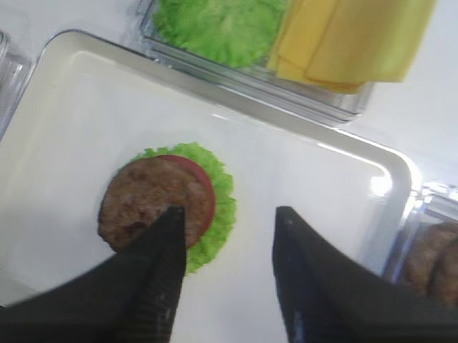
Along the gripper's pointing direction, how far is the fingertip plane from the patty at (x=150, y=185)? About 0.176 m.
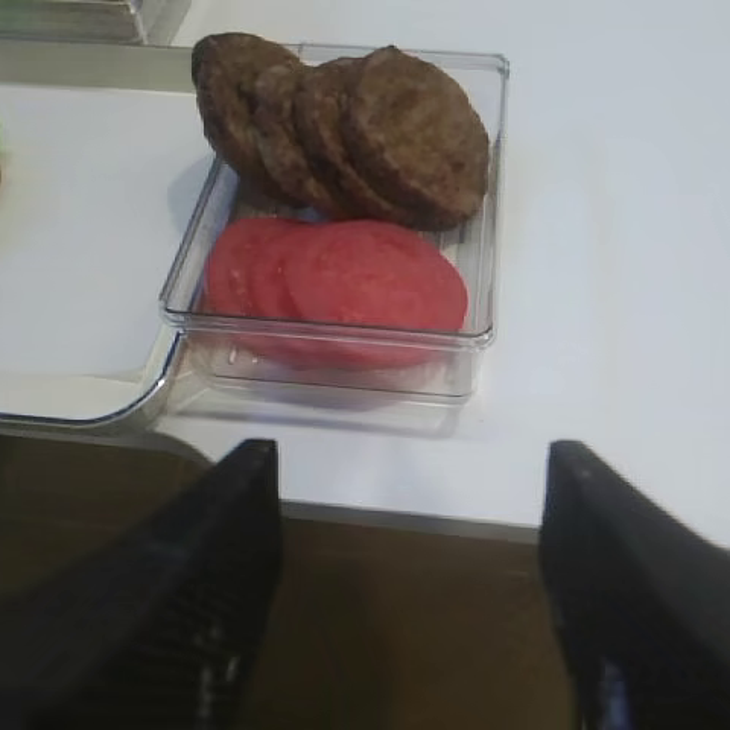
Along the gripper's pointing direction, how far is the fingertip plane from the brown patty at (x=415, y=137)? About 0.267 m.
